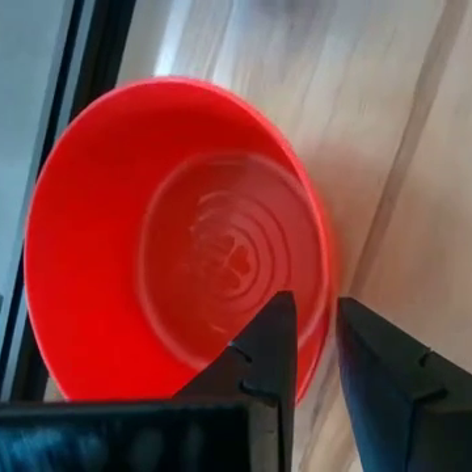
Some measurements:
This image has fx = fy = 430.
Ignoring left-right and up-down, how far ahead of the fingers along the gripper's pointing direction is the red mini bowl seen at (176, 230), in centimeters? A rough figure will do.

About 7 cm.

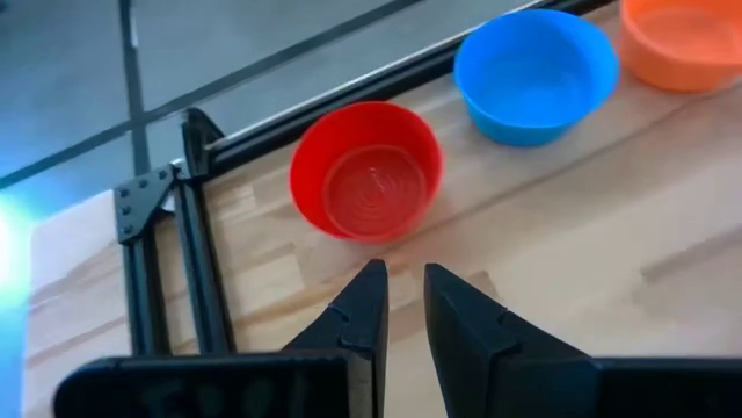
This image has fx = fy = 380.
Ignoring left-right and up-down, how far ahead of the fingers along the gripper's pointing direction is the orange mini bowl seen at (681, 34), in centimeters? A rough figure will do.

About 26 cm.

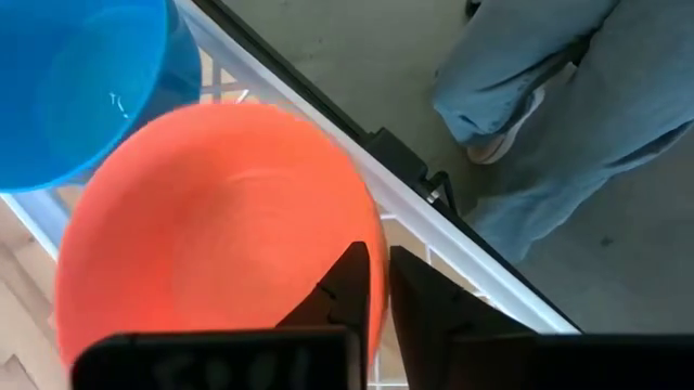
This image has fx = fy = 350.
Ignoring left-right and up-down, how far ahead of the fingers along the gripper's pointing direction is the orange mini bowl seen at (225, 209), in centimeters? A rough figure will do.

About 4 cm.

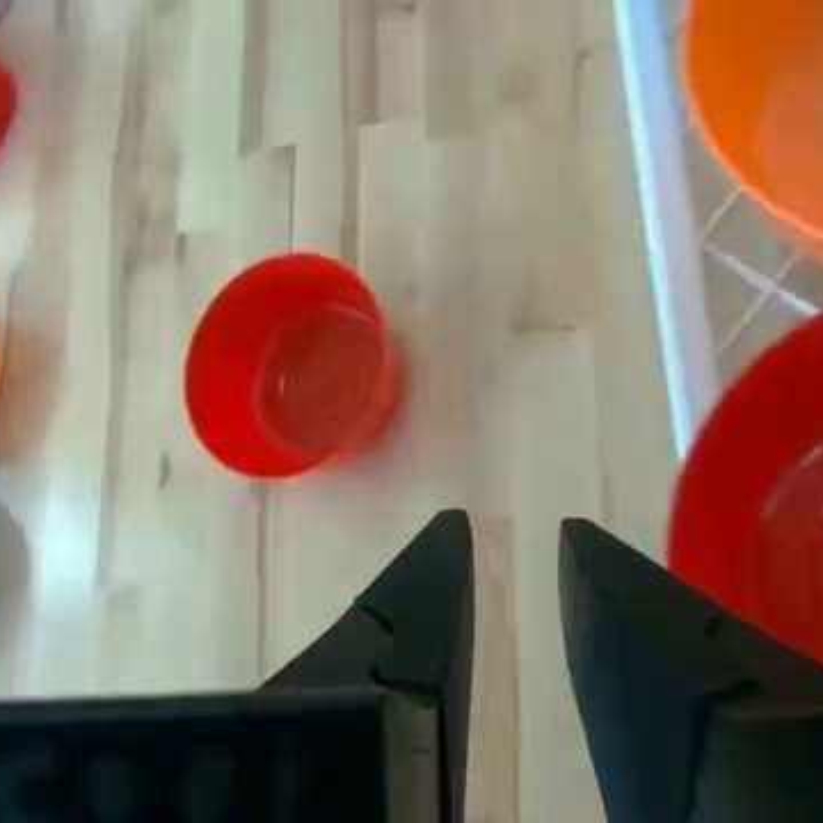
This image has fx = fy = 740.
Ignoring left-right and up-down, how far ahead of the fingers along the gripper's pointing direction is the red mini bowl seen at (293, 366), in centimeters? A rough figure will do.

About 31 cm.

